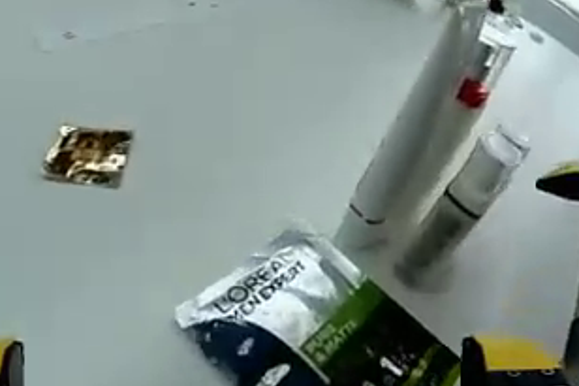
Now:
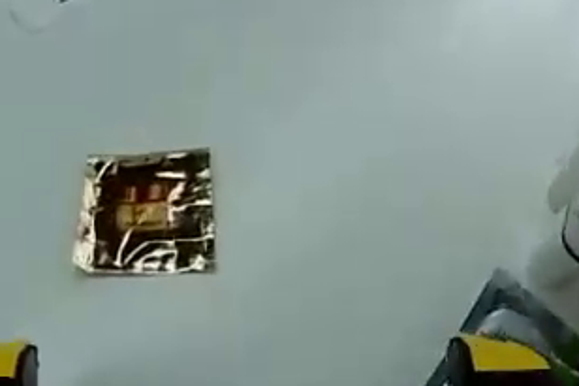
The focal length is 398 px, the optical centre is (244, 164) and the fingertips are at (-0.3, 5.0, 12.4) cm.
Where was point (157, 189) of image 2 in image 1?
[97, 143]
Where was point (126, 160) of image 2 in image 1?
[84, 129]
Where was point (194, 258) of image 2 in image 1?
[109, 180]
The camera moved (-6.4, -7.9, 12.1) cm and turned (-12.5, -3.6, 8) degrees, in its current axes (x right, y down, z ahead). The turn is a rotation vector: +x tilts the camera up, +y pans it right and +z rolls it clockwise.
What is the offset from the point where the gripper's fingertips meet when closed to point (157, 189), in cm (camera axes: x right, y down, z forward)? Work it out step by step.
Same point in image 1: (97, 143)
Lens distortion: small
Corrected for the turn = (97, 143) rotated by (12.5, 3.6, -8) degrees = (113, 75)
Shift in y = 75 - 189 = -114 px
Pixels from centre = 75 - 164 = -89 px
Depth = (focal length · move down - pixels from centre · move ahead) / shift = (398 · (-7.9) - (-89) · 12.1) / (-114) = (-3144.2 - (-1076.9)) / (-114) = -2067.3 / (-114) = 18.1 cm
Right of the camera = (x - centre x) · depth / focal length = (157 - 244) · 18.1 / 398 = -4.0 cm
Down from the camera = (y - centre y) · depth / focal length = (189 - 164) · 18.1 / 398 = 1.1 cm
Offset = (right, down, depth) - fingertips = (-4.0, 1.1, 18.1) - (-0.3, 5.0, 12.4) = (-3.7, -3.9, 5.7) cm
Between the fingers? no
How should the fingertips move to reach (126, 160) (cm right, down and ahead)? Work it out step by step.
Same point in image 1: (84, 129)
Lens distortion: small
Corrected for the turn = (84, 129) rotated by (12.5, 3.6, -8) degrees = (98, 62)
Shift in y = 62 - 160 = -98 px
Pixels from centre = 62 - 164 = -102 px
Depth = (focal length · move down - pixels from centre · move ahead) / shift = (398 · (-7.9) - (-102) · 12.1) / (-98) = (-3144.2 - (-1234.2)) / (-98) = -1910 / (-98) = 19.5 cm
Right of the camera = (x - centre x) · depth / focal length = (126 - 244) · 19.5 / 398 = -5.8 cm
Down from the camera = (y - centre y) · depth / focal length = (160 - 164) · 19.5 / 398 = -0.2 cm
Offset = (right, down, depth) - fingertips = (-5.8, -0.2, 19.5) - (-0.3, 5.0, 12.4) = (-5.5, -5.2, 7.1) cm
Between the fingers? no
